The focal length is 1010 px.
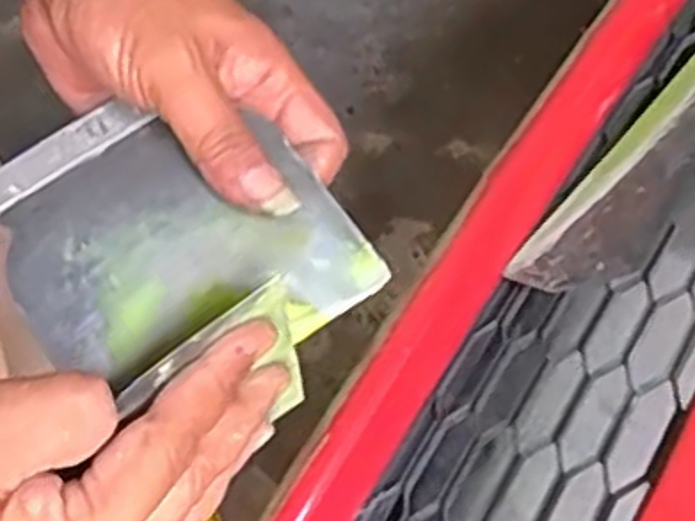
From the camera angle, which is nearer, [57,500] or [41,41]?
[57,500]

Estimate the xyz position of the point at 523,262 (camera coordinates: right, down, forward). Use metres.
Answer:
(0.118, 0.000, 0.694)

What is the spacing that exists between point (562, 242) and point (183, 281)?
380 mm

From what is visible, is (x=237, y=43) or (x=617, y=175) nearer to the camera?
(x=237, y=43)

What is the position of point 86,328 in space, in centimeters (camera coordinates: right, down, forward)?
(-9.5, 2.4, 36.4)

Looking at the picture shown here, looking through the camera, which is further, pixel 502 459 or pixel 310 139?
pixel 502 459

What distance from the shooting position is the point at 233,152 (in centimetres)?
36.9

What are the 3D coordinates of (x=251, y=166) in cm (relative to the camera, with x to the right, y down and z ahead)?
(-3.6, -3.5, 37.4)

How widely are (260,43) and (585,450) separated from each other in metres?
0.34

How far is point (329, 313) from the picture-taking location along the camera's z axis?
1.237 ft

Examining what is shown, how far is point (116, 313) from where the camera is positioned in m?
0.37

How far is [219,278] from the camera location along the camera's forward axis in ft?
1.22

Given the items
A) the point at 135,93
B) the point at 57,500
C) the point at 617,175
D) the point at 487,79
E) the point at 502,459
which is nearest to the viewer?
the point at 57,500

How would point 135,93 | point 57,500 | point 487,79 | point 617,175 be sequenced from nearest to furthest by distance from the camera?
point 57,500 → point 135,93 → point 617,175 → point 487,79

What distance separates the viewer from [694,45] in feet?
2.69

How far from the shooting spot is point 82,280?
0.37 metres

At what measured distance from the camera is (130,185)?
1.246 feet

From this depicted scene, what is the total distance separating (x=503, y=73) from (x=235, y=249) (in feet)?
4.56

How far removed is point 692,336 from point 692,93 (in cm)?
20.4

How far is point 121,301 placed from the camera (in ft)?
1.21

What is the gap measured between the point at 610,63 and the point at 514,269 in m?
0.24

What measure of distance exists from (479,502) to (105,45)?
0.37m

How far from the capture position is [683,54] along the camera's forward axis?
0.82m
